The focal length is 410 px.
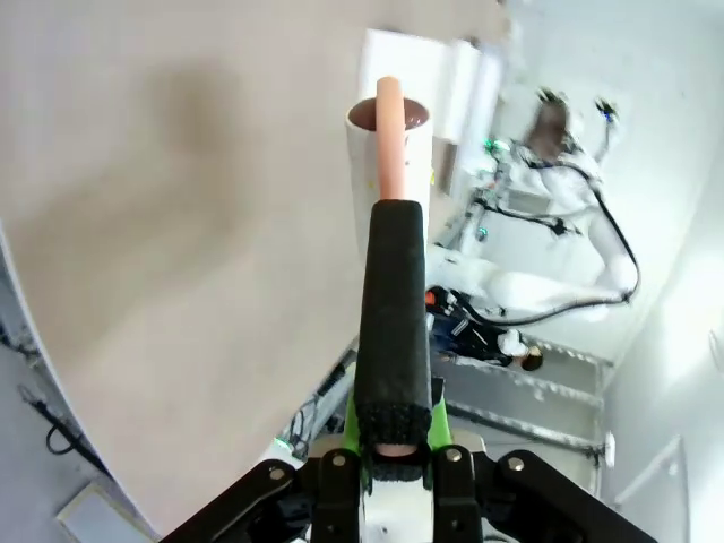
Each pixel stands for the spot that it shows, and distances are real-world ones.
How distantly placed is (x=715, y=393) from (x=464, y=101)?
2.595 meters

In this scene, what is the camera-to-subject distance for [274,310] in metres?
0.372

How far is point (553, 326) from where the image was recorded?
4.165 m

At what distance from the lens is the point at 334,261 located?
0.463m

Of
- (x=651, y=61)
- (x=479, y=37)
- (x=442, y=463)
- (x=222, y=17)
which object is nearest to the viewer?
(x=442, y=463)

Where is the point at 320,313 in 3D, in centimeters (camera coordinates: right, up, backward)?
(-5.8, -2.4, -47.8)

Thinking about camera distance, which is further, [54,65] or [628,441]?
[628,441]

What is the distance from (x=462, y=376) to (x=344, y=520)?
391.2cm

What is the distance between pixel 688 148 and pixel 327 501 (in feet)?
13.625

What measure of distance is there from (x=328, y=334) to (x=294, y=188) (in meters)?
0.232

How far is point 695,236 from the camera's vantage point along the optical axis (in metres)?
2.730

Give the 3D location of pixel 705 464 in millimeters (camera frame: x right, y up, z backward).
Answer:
(1934, -988, -1627)

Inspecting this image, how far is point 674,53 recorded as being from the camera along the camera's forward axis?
2445mm

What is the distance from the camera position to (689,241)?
2841 millimetres

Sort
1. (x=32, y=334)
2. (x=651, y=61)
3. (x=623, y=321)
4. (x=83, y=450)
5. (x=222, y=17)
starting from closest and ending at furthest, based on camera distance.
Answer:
(x=32, y=334) → (x=222, y=17) → (x=83, y=450) → (x=651, y=61) → (x=623, y=321)

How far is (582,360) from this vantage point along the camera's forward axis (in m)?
4.167

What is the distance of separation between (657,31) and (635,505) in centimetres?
395.6

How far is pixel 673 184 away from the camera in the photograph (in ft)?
9.669

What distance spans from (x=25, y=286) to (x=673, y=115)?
417.4 cm

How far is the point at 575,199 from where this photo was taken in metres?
1.238

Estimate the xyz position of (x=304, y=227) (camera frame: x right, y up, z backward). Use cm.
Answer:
(-6.1, 6.1, -37.3)

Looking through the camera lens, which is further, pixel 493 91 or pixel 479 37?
pixel 493 91
